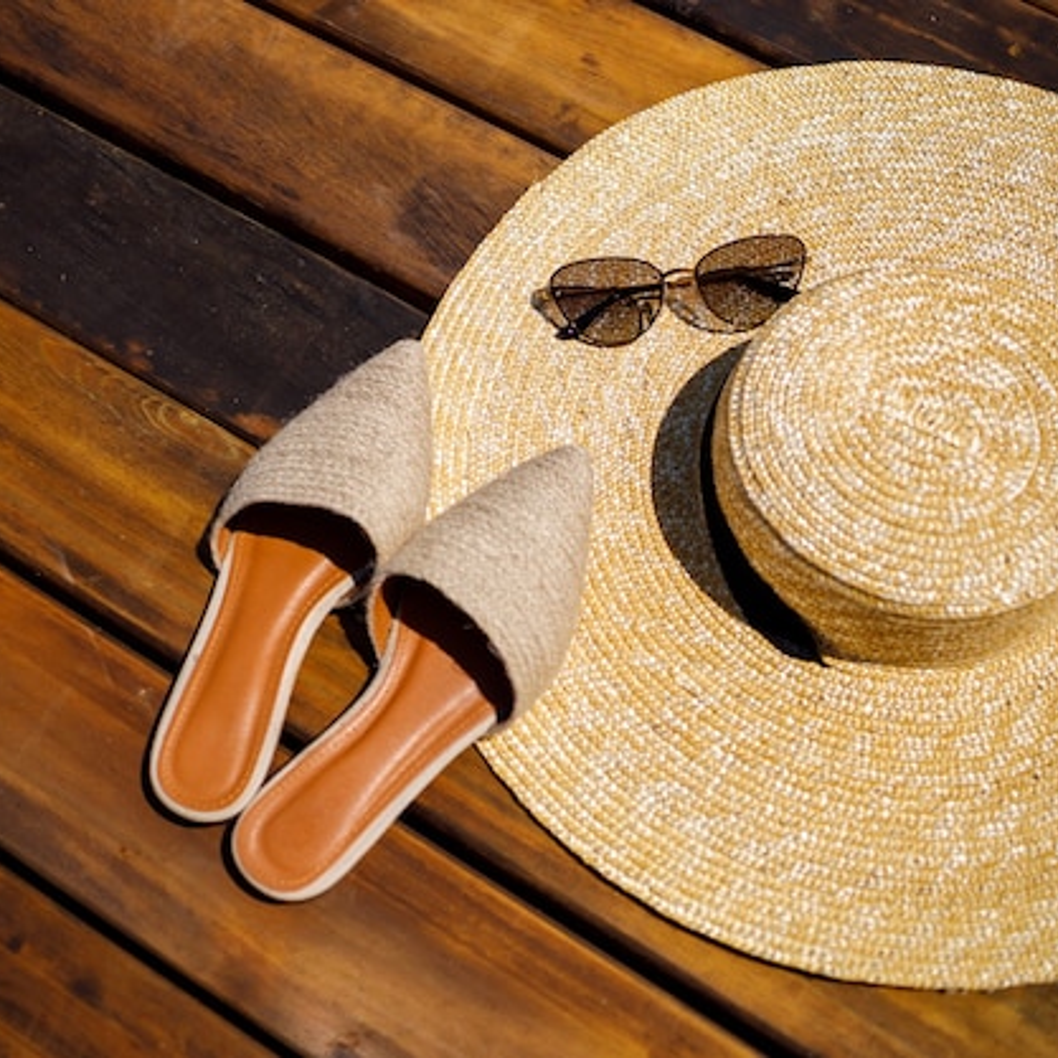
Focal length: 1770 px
Input: Check whether the width of the beige knitted shoe upper at [513, 564] is under 0.07 m. Write 1 for yes and 0 for no.
Output: 0
Input: Tell me how wide the mule shoe at [290, 574] is.
Output: 0.078 m
Input: width check, the pair of mule shoes vs 0.29 m: is it wider
Write 1 for yes and 0 for no.
Output: 0
Input: The hat crown — depth?
Output: 0.795 m
